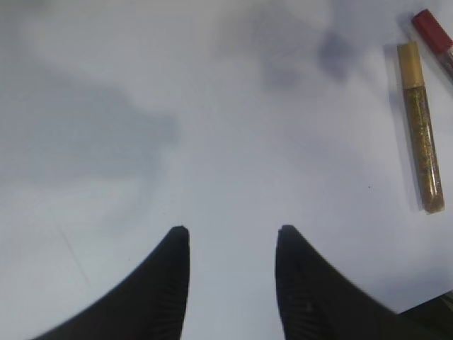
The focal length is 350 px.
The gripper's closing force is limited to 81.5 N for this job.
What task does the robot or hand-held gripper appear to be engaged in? The open gripper appears to be positioned over a surface, possibly in preparation for picking up one of the slender objects.
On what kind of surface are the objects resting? The objects are resting on a smooth, pale surface that shows soft shadows.
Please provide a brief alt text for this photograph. Open gripper above a pale surface with slender objects
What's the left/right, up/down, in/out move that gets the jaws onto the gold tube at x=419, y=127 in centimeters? The fingertips will meet the gold tube at x=419, y=127 after a gripper-frame move of 13.9 cm right, 0.1 cm up and 14.9 cm forward.
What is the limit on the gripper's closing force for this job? The gripper's closing force is limited to 81.5 N.
